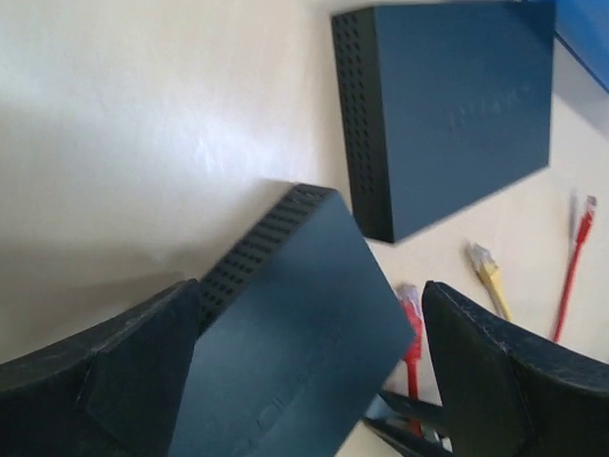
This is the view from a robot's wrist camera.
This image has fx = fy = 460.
Please determine whether the point at column 79, row 199 is closer to the camera than the point at column 100, row 350. (Y/N)
N
What's the 3D distance the point at column 463, row 407 to the point at column 444, row 99? A rough figure will do.
15 centimeters
Based on this photo, what's the distance between the point at column 100, row 350 and the point at column 171, row 51? A rough figure will do.
10 centimeters
Tell me the distance between the point at column 513, row 406 and the point at column 79, row 199. A rough figure will do.
13 centimeters
How far is the point at column 444, row 99 from me, looking through this camera? A rough figure will do.
21 centimeters
Relative to the camera, is the point at column 173, row 419 farther off than the point at column 171, row 51? (Y/N)
N
Which has the larger distance to the camera, the point at column 463, row 407 or the point at column 513, row 406?
The point at column 463, row 407
